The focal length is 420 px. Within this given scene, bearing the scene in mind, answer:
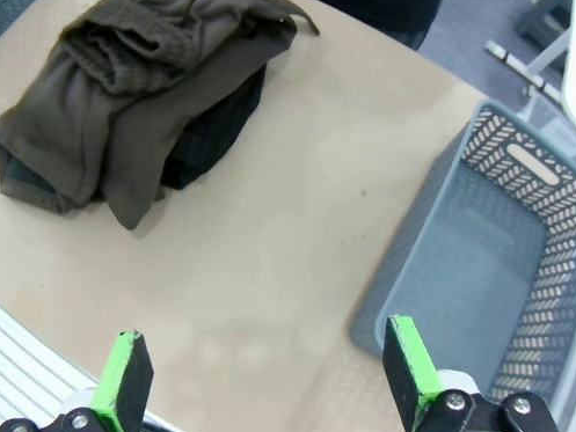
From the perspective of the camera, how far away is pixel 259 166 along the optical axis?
499 mm

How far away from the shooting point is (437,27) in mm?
1774

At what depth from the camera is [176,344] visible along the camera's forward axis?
43.1 centimetres

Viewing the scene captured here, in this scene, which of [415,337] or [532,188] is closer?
[415,337]

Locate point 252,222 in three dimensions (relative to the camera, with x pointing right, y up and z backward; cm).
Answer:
(-4.1, -0.8, -47.9)

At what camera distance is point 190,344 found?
43.3cm

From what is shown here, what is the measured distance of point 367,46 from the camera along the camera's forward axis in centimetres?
57.5

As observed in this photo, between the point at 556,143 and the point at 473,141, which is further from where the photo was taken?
the point at 556,143

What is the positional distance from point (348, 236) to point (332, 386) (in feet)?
0.57

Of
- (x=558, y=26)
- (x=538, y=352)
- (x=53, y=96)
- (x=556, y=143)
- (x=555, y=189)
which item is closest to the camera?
(x=53, y=96)

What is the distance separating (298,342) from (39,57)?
1.720 feet

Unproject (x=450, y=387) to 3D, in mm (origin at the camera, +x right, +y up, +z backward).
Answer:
(42, -44, -98)

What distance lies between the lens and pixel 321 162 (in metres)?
0.51

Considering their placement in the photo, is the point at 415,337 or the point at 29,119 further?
the point at 29,119

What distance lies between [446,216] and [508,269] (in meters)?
0.11

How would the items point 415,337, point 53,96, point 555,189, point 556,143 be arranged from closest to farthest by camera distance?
point 415,337
point 53,96
point 555,189
point 556,143

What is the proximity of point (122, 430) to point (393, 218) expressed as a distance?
0.45m

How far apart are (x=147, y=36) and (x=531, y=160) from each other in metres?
0.51

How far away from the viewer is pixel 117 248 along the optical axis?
0.45 meters

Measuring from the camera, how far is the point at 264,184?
49.4 cm

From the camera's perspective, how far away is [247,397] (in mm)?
425

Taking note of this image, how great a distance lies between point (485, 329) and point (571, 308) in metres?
0.12

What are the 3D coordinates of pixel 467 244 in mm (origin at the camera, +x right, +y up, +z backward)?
(228, -36, -503)
